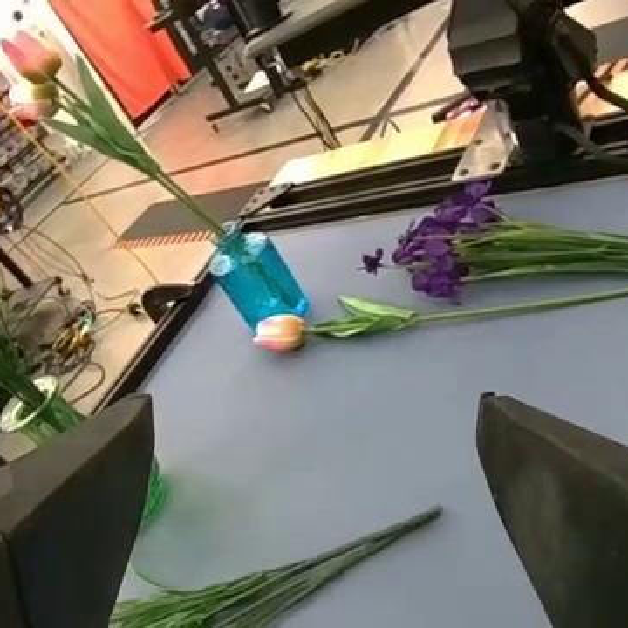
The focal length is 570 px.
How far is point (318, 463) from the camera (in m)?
0.402
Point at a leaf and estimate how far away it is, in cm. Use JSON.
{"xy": [363, 307], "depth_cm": 48.3}
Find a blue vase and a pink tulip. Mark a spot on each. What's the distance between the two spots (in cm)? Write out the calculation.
Blue vase: pixel (248, 267), depth ≈ 51.6 cm
Pink tulip: pixel (279, 332), depth ≈ 50.0 cm
Gap in the image plane ≈ 6.5 cm
Depth gap = 51.6 - 50.0 = 1.6 cm
Total distance = √(gap in the image plane² + depth gap²) = √(6.5² + 1.6²) = 6.7 cm
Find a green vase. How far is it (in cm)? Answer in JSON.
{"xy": [46, 421], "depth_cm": 39.2}
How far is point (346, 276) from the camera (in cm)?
55.6
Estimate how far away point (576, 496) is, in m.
0.077
